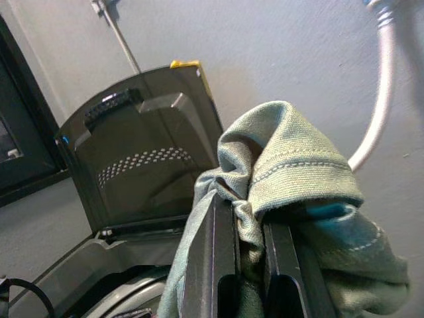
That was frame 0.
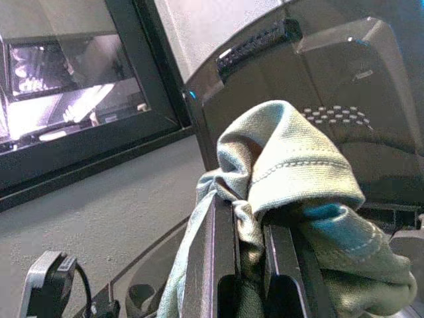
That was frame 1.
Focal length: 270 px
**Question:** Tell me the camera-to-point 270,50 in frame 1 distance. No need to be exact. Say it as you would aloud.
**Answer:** thirty-seven centimetres

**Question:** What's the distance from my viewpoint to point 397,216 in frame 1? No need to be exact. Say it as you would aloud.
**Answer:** thirty centimetres

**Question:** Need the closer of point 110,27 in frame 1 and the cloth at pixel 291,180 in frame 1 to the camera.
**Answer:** the cloth at pixel 291,180 in frame 1

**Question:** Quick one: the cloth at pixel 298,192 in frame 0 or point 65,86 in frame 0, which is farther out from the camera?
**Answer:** point 65,86 in frame 0

